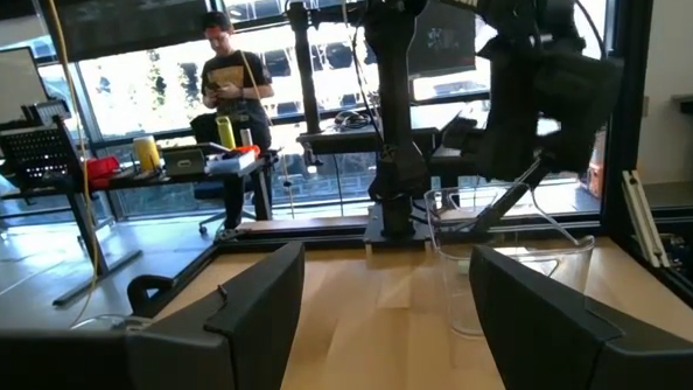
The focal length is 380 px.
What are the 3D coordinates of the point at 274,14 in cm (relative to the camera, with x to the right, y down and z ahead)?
(-60.7, -152.3, 317.9)

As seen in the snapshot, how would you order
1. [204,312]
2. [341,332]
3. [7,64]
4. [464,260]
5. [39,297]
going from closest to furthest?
[204,312]
[341,332]
[464,260]
[39,297]
[7,64]

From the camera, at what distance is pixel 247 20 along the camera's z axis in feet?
10.601

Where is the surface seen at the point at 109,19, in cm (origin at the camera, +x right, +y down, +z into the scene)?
(-218.1, -161.3, 344.7)

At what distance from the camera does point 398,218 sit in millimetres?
689

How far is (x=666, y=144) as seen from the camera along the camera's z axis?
2934mm

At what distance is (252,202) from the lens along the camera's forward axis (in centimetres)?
260.9

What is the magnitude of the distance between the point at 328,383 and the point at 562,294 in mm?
394

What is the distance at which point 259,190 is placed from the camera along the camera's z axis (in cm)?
252.0

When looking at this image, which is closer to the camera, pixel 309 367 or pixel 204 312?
pixel 204 312

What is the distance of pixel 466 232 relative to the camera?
685mm

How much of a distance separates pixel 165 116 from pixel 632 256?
12.569ft

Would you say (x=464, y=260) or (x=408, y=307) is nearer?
(x=408, y=307)

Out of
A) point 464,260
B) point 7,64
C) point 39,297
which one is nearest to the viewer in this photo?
point 464,260

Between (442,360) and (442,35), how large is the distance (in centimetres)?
100.8

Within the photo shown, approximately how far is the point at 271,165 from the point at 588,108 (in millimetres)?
2337

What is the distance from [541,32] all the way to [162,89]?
3780mm

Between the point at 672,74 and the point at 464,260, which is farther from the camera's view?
the point at 672,74

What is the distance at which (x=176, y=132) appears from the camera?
140.78 inches

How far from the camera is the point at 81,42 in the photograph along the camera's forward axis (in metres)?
3.547

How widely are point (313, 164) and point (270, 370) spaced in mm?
1269

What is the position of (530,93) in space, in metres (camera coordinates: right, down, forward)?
(0.207, -0.114, 0.421)

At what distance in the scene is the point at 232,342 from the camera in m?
0.060
